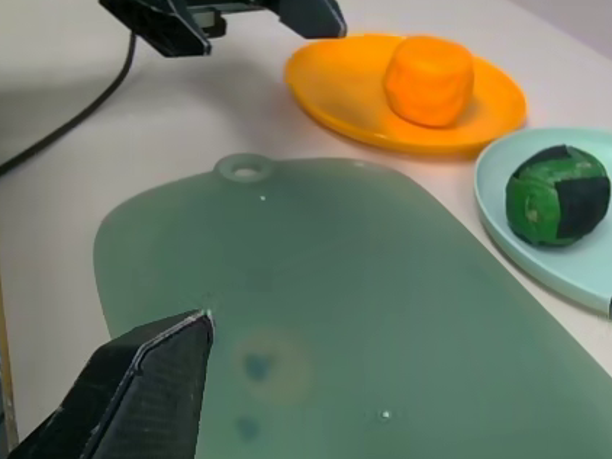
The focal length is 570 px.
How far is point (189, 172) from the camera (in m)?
0.371
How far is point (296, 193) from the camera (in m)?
0.366
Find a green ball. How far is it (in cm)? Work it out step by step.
Pixel: (559, 193)
Opposite edges: (506, 196), (609, 196)
Size in pixels = 609 − 506 = 103 px
Physical size ≈ 6.3 cm
Distance = focal length × physical size ÷ size in pixels = 570 × 6.3 ÷ 103 = 34.9 cm
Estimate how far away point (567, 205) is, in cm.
33.6
